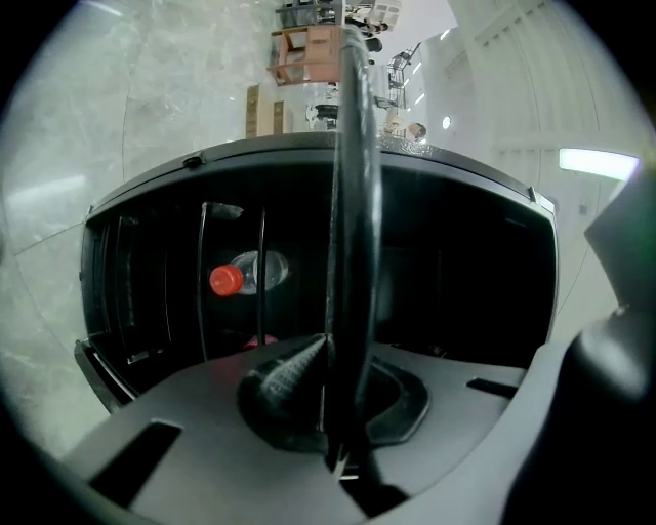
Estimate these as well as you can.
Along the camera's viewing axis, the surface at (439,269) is 410 mm out.
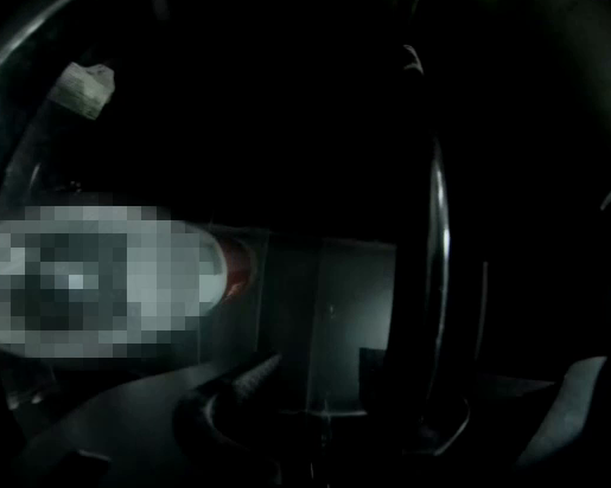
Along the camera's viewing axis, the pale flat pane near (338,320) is 248 mm out.
